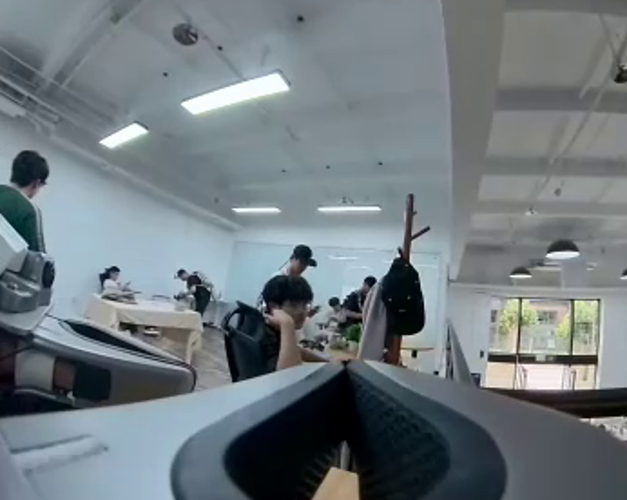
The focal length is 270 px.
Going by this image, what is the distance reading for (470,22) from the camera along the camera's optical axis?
0.649 metres

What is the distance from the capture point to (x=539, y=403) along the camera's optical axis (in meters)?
0.578

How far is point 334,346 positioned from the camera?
8.278ft

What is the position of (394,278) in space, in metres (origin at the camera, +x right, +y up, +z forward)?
(0.292, -0.105, 0.967)

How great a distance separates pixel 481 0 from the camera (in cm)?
56.0

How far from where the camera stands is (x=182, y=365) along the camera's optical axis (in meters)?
0.170

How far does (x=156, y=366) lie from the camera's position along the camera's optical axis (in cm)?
14.6

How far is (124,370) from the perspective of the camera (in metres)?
0.127

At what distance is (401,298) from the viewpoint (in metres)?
0.939

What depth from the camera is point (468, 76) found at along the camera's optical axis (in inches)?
34.60

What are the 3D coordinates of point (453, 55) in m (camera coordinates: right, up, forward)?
(0.516, 0.740, 0.802)
